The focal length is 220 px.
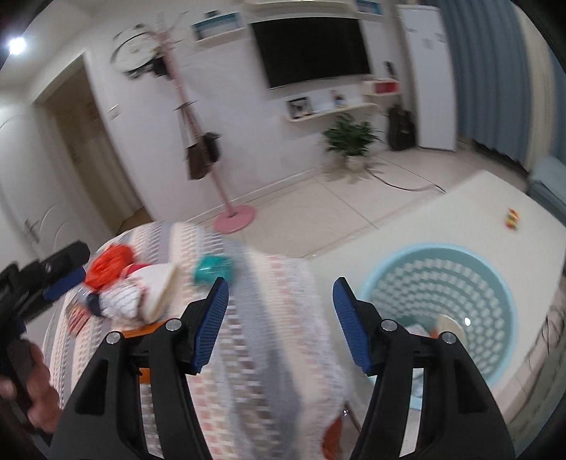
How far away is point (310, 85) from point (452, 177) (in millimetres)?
1476

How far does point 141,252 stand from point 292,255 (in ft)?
3.335

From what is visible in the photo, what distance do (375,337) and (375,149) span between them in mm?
2382

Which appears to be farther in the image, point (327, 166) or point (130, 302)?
point (327, 166)

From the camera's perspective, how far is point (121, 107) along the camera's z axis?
114.2 cm

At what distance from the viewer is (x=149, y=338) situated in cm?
6.8

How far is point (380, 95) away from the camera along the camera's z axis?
1600 mm

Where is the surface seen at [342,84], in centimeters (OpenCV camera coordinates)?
(53.8, -132.4, 160.8)

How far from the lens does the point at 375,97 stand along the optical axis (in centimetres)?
174.2

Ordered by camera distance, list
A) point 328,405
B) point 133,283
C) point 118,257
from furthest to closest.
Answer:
point 118,257, point 133,283, point 328,405

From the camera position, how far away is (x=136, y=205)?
280.1cm

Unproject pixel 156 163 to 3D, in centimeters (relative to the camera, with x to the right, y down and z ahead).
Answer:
(-103.2, -54.5, 150.4)

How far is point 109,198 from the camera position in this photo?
242.7 centimetres

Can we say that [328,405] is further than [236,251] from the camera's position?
No

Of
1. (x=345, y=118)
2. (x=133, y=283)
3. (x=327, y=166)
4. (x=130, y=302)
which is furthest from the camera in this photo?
(x=327, y=166)

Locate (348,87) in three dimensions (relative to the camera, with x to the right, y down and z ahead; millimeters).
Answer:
(607, -1322, 1638)

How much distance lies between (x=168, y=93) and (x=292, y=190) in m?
1.341

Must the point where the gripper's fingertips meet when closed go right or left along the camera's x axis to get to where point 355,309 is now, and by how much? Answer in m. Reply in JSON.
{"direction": "right", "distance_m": 0.031}

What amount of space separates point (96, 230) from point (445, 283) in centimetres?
264.6

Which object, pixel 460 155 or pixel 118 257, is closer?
pixel 118 257

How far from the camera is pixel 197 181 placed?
1.711m

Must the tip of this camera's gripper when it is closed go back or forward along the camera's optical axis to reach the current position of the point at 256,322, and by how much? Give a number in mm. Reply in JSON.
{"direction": "forward", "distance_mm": 71}

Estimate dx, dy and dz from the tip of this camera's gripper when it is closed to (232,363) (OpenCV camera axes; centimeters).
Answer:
(-4.7, 8.4, 3.7)

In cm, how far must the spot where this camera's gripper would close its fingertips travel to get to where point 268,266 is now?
13.5

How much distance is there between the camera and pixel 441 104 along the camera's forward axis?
1481 mm

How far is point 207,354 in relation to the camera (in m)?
0.073

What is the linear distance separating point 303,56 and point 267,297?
6.058 ft
